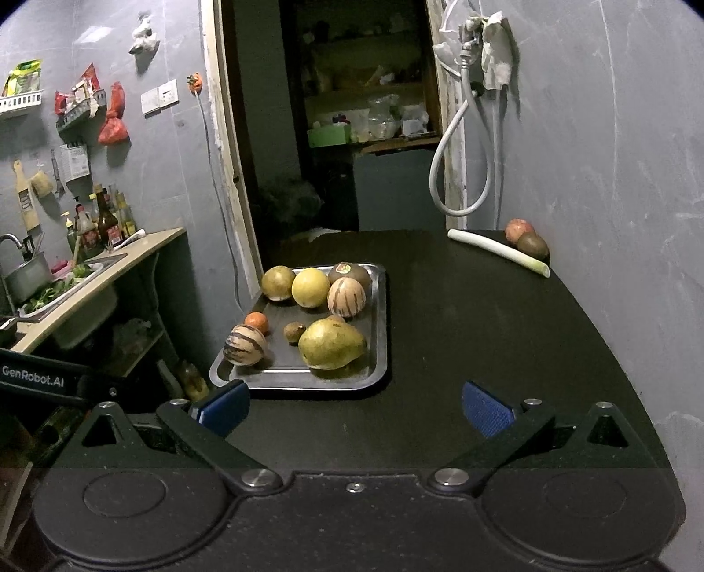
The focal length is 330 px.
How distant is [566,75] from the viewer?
1.100 feet

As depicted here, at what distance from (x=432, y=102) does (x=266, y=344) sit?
2014 mm

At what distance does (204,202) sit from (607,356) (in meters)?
1.184

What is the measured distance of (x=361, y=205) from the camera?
136.4 centimetres

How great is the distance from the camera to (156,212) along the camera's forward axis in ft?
3.524

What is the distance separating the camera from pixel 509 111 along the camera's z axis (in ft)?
2.121

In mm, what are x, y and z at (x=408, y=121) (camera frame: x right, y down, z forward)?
(345, -1161, 1864)

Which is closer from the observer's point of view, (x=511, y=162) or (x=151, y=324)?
(x=511, y=162)

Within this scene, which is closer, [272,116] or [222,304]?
[222,304]

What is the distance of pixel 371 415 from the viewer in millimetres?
304

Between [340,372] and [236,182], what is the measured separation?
0.897 meters

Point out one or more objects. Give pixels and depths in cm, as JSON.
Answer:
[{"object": "grey wall", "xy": [616, 198], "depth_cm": 29.8}, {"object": "green-yellow pear", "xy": [332, 343], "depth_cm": 33.7}, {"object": "black table", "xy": [484, 330], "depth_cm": 39.7}, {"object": "metal tray", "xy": [381, 308], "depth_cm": 44.2}, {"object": "hose", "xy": [434, 170], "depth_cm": 78.1}, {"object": "yellow round fruit", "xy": [310, 287], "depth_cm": 46.3}]

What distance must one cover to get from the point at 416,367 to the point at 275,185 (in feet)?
5.892

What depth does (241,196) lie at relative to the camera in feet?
3.426

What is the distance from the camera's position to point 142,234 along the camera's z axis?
108.0 cm

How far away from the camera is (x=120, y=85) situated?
0.809 metres

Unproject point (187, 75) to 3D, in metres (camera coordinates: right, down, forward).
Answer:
(-0.562, -0.768, 0.807)

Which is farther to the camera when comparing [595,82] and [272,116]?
[272,116]
